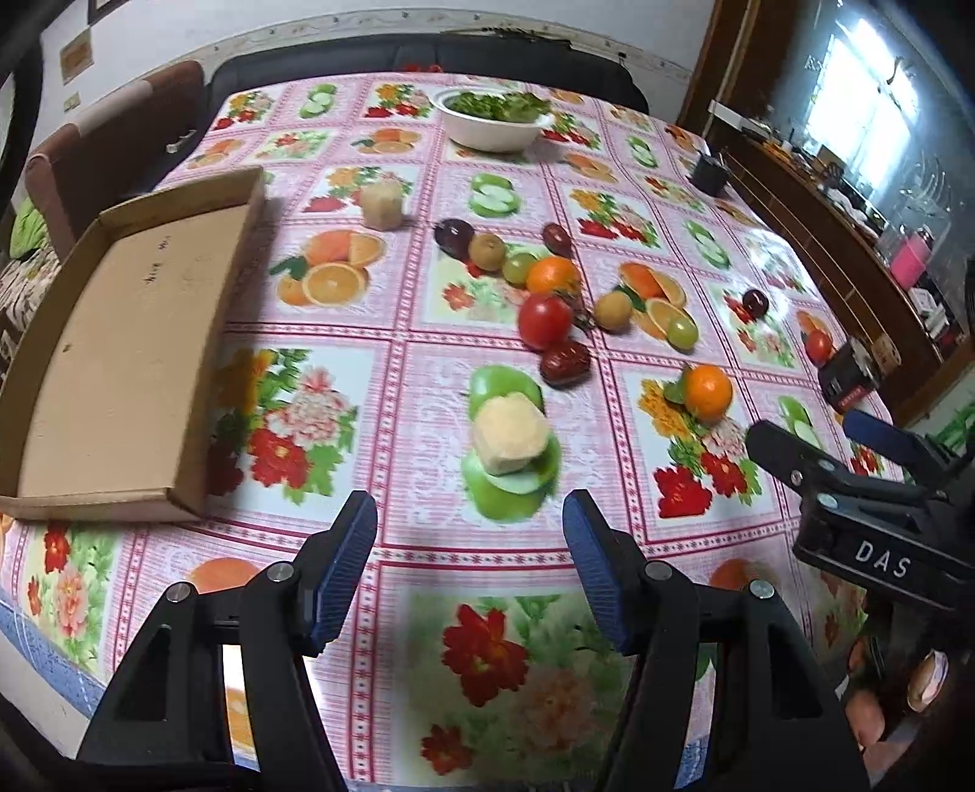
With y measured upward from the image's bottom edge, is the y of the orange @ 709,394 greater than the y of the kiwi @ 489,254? no
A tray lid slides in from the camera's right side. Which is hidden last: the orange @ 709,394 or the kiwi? the kiwi
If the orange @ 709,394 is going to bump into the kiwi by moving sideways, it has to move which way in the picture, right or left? left
